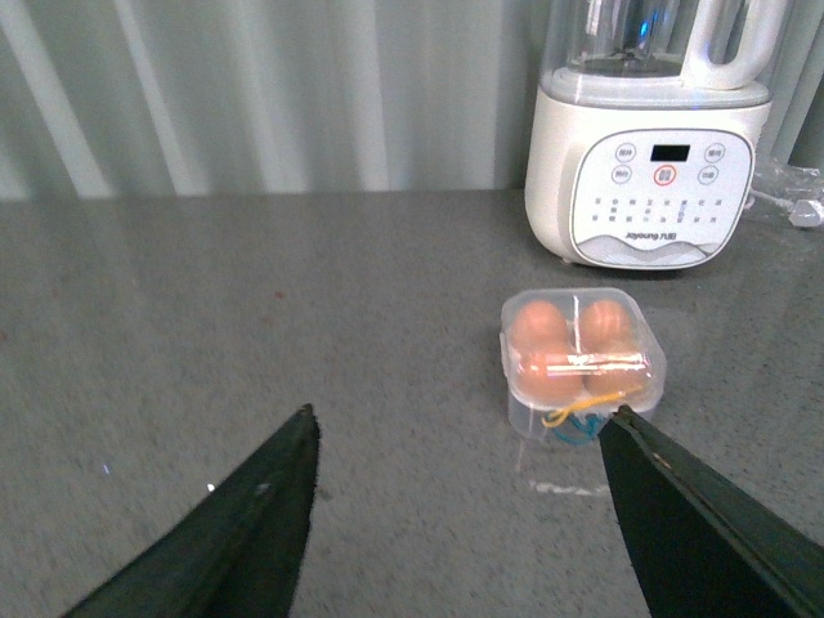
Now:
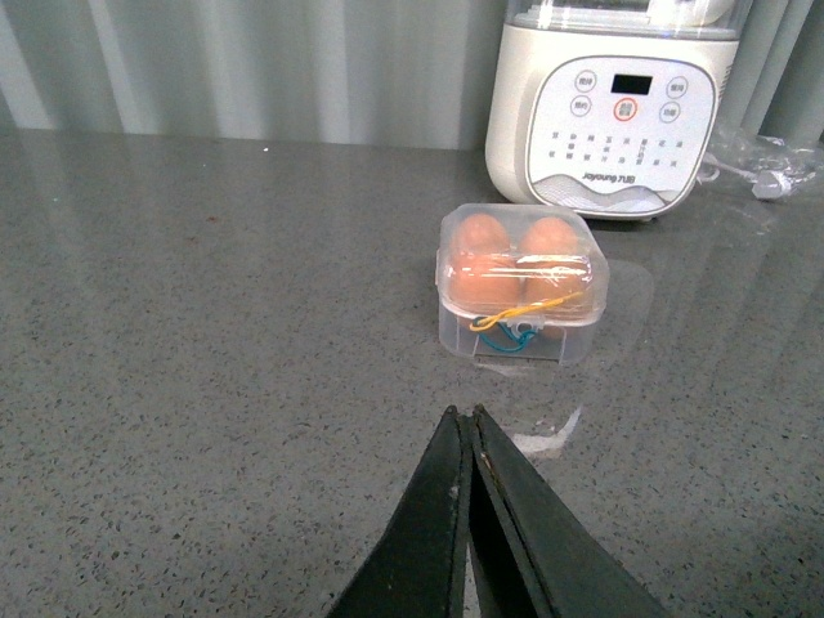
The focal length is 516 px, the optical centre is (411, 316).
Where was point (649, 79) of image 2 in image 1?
[687, 147]
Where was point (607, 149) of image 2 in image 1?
[648, 211]
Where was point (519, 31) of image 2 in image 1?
[557, 105]
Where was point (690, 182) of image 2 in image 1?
[731, 233]
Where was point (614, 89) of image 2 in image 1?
[653, 158]
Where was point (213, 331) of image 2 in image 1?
hidden
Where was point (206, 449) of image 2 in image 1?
[326, 553]
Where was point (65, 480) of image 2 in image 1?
hidden
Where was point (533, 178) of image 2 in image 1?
[578, 239]
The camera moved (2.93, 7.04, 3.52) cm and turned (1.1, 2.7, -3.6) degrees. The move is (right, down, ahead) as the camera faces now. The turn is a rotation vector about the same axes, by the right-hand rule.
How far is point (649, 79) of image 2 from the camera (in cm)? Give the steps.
In image 1: (687, 147)
Lens distortion: small
Corrected for the turn = (687, 147) rotated by (-1.1, -2.7, 3.6) degrees = (664, 178)
Disparity in y = 178 - 79 = 99 px
Pixels from centre = 178 - 316 = -138 px
Depth = (focal length * move down - pixels from centre * move ahead) / disparity = (516 * 7.04 - (-138) * 3.52) / 99 = (3632.64 - (-485.76)) / 99 = 4118.4 / 99 = 41.6 cm
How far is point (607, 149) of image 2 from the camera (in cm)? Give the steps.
In image 1: (648, 211)
Lens distortion: small
Corrected for the turn = (648, 211) rotated by (-1.1, -2.7, 3.6) degrees = (624, 237)
Disparity in y = 237 - 149 = 88 px
Pixels from centre = 237 - 316 = -79 px
Depth = (focal length * move down - pixels from centre * move ahead) / disparity = (516 * 7.04 - (-79) * 3.52) / 88 = (3632.64 - (-278.08)) / 88 = 3910.72 / 88 = 44.4 cm
